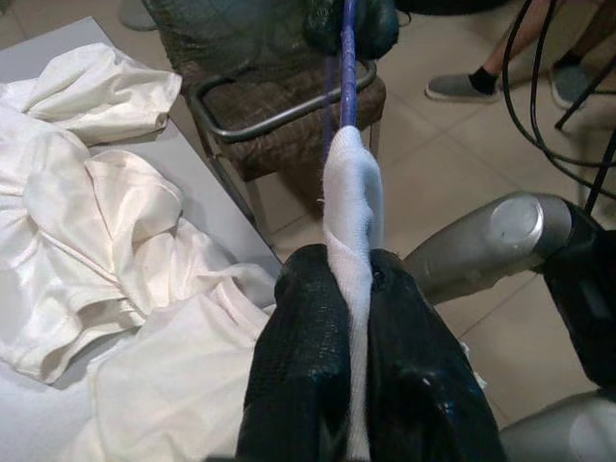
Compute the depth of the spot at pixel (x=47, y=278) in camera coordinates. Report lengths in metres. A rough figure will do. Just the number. 0.33
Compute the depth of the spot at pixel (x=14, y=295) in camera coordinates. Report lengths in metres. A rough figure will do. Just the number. 0.32
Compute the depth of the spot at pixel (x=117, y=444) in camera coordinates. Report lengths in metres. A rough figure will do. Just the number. 0.26
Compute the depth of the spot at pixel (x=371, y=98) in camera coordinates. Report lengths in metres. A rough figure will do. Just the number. 0.91
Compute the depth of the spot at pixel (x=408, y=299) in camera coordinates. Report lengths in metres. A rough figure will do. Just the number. 0.07
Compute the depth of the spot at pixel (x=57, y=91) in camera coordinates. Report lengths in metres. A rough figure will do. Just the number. 0.46
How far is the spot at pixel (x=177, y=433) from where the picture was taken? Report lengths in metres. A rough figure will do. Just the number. 0.25
